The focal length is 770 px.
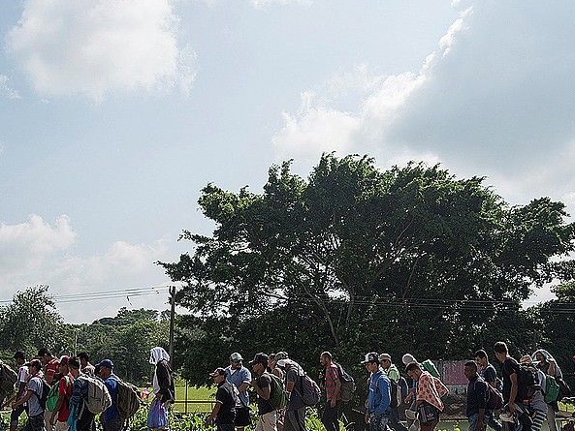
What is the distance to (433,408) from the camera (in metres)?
12.8

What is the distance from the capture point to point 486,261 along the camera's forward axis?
38670 mm

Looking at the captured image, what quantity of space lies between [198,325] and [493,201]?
16.6 m

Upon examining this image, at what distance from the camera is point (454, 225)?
36.4 metres

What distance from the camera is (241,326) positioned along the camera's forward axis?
38.1m

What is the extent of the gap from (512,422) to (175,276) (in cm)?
2964

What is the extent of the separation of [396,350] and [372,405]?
77.1 feet

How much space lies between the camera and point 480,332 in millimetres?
37548

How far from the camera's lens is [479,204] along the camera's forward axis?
3822 centimetres

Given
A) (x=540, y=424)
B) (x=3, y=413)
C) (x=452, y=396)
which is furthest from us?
(x=452, y=396)

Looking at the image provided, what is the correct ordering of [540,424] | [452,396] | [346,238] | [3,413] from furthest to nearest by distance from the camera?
[346,238] > [452,396] > [3,413] > [540,424]

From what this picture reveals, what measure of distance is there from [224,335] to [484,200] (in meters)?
14.7

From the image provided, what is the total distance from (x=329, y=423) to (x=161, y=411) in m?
3.45

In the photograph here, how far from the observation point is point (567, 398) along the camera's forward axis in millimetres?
14803

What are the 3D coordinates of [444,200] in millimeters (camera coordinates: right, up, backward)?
(7572, 678, -37208)

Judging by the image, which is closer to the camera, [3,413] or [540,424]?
[540,424]

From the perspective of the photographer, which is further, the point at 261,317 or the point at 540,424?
the point at 261,317

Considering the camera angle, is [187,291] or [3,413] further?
[187,291]

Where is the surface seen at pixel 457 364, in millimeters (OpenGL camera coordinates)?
(7285, -6422, -32882)

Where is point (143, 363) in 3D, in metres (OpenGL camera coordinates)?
(-14.28, -14.81, -76.56)

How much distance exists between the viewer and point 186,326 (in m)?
39.2

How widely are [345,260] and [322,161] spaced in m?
5.28

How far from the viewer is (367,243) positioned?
119ft
